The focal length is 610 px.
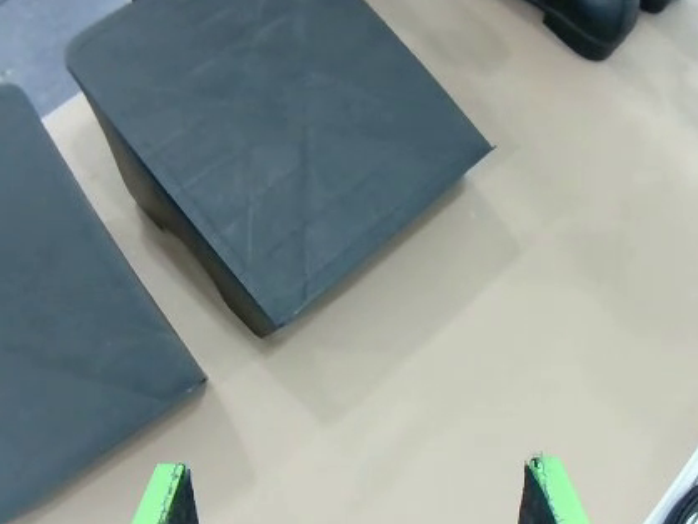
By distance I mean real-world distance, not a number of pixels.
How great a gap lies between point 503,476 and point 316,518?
13.9 cm

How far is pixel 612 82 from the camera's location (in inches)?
22.35

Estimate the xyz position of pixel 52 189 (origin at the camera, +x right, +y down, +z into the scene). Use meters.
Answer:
(-0.189, -0.049, 0.354)

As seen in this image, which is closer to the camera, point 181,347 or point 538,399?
point 181,347

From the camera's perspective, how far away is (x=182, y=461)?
0.39m

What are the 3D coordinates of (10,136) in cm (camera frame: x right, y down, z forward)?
(-22.3, -8.7, 35.2)

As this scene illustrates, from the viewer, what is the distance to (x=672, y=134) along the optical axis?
0.55 m

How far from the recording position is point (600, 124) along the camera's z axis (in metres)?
0.54

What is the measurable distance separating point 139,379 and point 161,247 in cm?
13.3

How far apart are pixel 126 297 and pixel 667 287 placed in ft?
1.44

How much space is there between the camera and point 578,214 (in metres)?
0.50

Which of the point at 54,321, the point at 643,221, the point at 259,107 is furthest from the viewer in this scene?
the point at 643,221

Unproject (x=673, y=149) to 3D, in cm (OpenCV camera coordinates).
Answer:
(32.8, -11.9, 54.5)

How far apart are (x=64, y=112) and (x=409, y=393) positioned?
0.38 m

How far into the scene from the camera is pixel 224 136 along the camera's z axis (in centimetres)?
39.2

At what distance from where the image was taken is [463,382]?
1.425 feet

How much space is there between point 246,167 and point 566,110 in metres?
0.33

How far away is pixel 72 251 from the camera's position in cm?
35.1

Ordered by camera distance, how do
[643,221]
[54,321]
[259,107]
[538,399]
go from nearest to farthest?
1. [54,321]
2. [259,107]
3. [538,399]
4. [643,221]

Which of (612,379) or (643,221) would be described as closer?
(612,379)

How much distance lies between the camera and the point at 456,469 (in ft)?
1.34

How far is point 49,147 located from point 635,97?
1.780 ft

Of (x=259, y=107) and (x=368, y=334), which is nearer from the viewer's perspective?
(x=259, y=107)
